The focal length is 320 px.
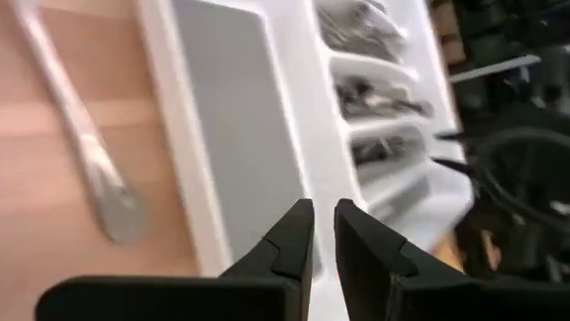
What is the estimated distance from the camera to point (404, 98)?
40.0 cm

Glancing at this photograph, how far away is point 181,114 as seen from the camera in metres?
0.15

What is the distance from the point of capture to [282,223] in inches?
3.31

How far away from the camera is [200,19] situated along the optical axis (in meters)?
0.21

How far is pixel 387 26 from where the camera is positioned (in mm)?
366

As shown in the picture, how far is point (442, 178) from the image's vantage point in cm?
43.0

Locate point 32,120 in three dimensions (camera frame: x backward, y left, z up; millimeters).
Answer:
(-139, 111, 18)

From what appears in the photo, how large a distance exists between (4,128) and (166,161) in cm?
7.1

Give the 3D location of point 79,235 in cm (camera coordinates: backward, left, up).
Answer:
(-14.4, 9.3, -3.4)

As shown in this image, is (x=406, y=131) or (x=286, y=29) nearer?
(x=286, y=29)

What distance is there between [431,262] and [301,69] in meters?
0.20

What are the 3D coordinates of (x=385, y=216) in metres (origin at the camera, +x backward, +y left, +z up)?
(-0.336, -0.105, -0.059)

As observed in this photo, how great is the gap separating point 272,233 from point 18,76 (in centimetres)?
14.0

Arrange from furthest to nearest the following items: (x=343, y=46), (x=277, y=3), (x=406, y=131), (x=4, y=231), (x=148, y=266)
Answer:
(x=406, y=131) → (x=343, y=46) → (x=277, y=3) → (x=148, y=266) → (x=4, y=231)

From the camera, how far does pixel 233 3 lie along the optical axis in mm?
230

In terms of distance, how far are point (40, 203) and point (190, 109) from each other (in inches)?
2.98

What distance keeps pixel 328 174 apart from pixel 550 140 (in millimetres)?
169

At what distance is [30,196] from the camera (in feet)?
0.44

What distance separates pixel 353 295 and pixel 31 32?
0.569ft

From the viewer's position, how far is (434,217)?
0.36 metres

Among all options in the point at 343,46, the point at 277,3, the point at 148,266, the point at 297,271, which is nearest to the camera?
the point at 297,271

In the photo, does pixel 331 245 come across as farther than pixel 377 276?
Yes

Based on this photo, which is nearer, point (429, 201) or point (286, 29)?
point (286, 29)
